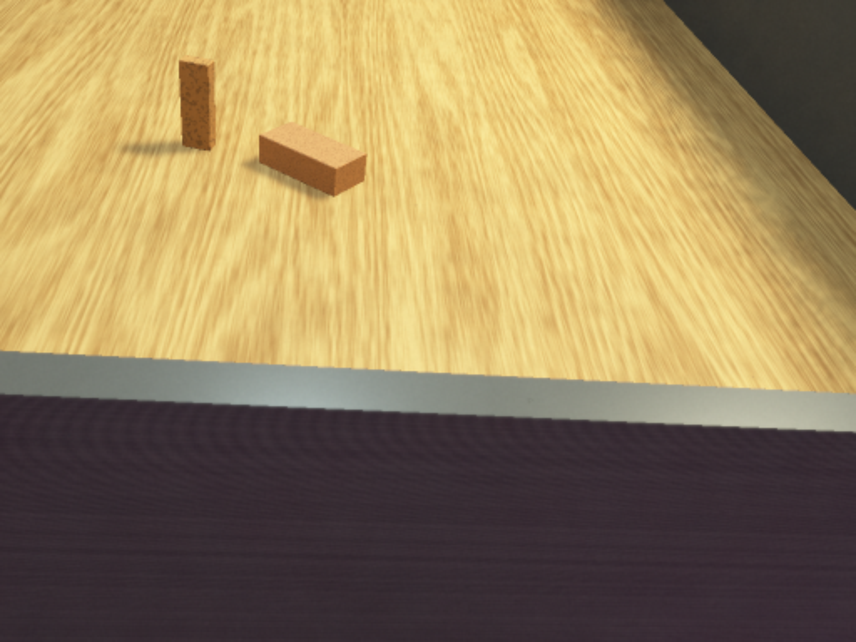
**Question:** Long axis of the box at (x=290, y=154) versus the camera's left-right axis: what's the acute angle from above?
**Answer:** Around 34°

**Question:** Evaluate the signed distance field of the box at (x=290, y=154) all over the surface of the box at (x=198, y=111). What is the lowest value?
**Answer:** Around 48 millimetres

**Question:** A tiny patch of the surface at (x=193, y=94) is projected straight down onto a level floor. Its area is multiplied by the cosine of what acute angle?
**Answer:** Around 90°

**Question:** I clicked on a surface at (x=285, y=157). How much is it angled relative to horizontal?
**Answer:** Around 89°

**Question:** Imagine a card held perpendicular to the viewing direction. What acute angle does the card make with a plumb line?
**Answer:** Around 36°

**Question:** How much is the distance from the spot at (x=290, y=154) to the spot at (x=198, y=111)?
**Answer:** Around 95 millimetres

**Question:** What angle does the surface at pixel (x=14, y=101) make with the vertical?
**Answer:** Around 90°

